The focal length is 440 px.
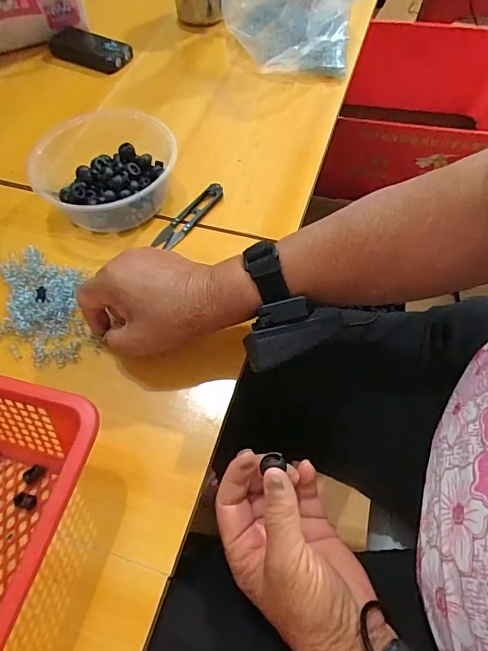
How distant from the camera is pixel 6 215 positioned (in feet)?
1.507

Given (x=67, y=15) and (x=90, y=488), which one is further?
(x=67, y=15)

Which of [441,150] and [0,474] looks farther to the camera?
[441,150]

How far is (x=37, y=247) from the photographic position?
1.421 feet

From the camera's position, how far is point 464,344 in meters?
0.364

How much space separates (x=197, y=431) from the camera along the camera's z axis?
0.340 metres

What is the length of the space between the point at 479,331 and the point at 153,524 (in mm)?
296

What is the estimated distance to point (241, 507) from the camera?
30.5cm

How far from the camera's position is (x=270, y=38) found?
60.6cm

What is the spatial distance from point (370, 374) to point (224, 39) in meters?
0.531

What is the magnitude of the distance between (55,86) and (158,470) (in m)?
0.554

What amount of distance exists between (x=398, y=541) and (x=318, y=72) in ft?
1.809

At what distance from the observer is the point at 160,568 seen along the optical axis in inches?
11.51

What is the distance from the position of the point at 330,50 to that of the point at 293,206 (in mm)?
253

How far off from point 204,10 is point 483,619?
0.747 meters

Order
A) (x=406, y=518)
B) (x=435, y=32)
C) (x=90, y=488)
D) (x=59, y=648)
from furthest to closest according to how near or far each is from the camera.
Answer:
1. (x=435, y=32)
2. (x=406, y=518)
3. (x=90, y=488)
4. (x=59, y=648)

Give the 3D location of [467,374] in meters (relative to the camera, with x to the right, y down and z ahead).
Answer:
(0.164, 0.036, 0.323)

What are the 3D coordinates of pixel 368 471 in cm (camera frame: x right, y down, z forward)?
(11.3, 13.3, 39.9)

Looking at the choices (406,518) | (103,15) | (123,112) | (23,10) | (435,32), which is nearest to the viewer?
(406,518)

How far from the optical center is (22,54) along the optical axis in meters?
0.604

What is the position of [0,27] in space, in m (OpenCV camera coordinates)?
(-0.328, -0.400, 0.579)

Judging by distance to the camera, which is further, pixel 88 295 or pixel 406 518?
pixel 406 518

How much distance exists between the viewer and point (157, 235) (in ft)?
1.457
